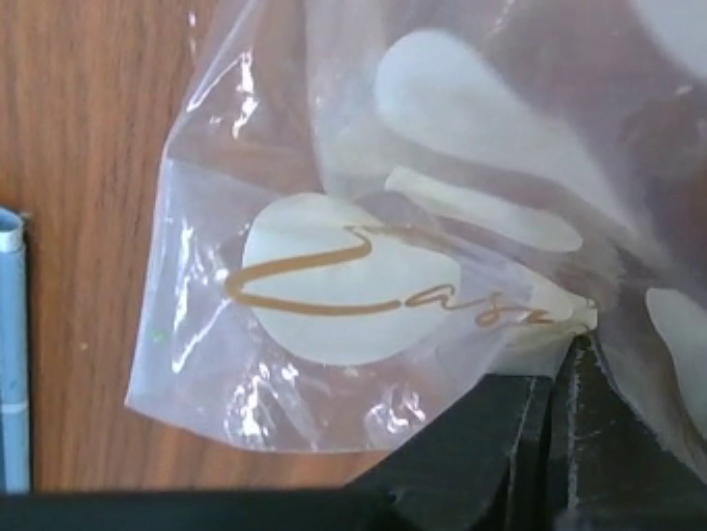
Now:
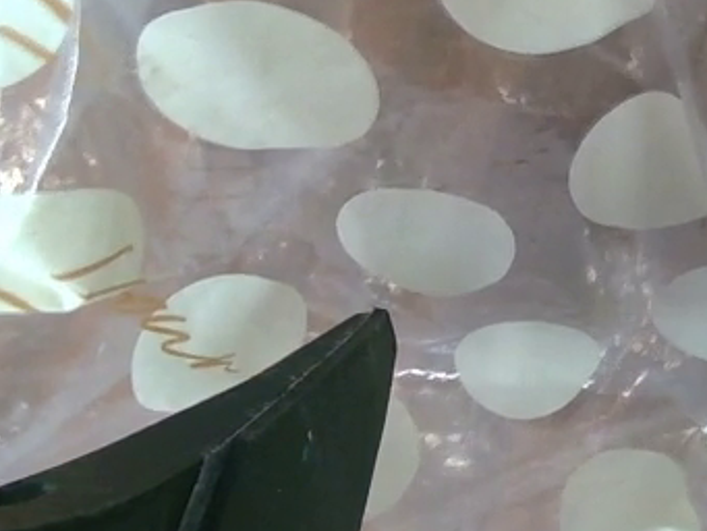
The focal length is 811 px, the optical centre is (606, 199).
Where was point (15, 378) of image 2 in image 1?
hidden
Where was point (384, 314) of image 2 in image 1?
moved
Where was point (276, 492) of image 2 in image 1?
on the gripper
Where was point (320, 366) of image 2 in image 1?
on the gripper
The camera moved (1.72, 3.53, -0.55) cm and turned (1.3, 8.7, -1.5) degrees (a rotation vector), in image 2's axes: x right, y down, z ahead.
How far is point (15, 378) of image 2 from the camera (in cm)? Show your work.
Match in image 1: hidden, so can't triangulate
Depth by eye ≈ 16.5 cm
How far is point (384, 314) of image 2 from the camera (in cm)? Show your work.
Match in image 1: it moved, so can't triangulate
Depth by eye ≈ 14.3 cm
